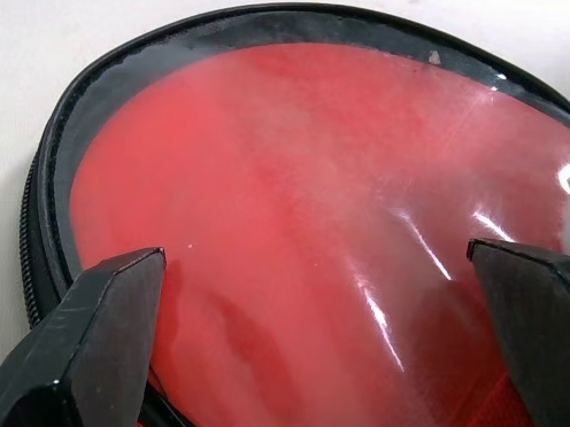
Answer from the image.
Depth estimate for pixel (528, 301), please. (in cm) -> 8.3 cm.
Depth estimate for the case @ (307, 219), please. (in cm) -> 12.6 cm.
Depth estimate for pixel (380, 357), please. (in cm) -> 10.3 cm.
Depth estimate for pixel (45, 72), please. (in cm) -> 17.4 cm.
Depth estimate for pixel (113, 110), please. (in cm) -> 13.8 cm.
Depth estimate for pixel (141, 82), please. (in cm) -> 15.0 cm.
